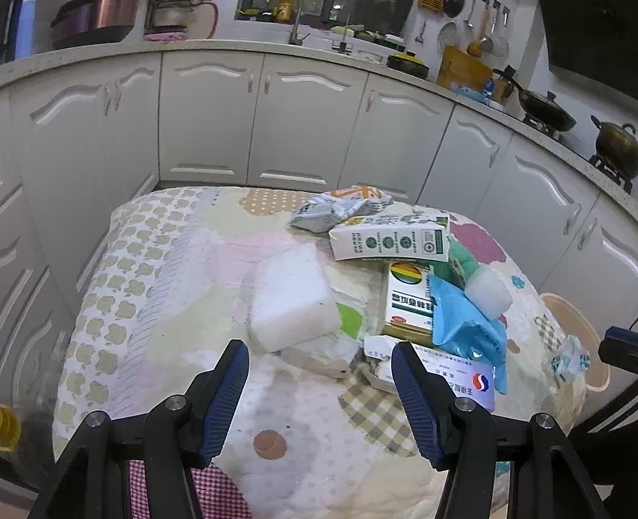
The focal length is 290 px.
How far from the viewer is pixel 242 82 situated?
105.3 cm

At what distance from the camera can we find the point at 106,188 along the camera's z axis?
74.5 cm

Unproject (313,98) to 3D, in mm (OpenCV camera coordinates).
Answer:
(-25, -711, 1147)

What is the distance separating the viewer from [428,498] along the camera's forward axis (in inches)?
5.64

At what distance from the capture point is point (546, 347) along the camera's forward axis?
0.278 metres

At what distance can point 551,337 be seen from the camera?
295 mm

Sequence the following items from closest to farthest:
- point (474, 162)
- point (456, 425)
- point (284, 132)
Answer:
point (456, 425) < point (474, 162) < point (284, 132)

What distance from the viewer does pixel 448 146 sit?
1273 millimetres

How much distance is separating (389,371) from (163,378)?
6.52 inches

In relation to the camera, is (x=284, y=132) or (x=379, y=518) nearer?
(x=379, y=518)

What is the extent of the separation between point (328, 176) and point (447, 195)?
592 mm

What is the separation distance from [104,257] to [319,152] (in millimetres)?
1215

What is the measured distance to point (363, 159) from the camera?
1375 millimetres

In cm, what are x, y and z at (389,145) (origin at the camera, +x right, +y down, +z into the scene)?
(34.7, -56.5, 133.6)

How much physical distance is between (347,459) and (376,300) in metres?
0.160

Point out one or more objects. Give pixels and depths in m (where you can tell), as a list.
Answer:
- carton [390,244]: 0.273 m
- quilted table [172,309]: 0.223 m
- white card box [456,382]
- white foam block [293,297]: 0.193 m
- blue plastic bag [461,326]: 0.215 m
- crumpled wrapper [570,356]

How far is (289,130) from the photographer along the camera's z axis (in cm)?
123.8

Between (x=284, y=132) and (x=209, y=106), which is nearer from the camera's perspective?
(x=209, y=106)
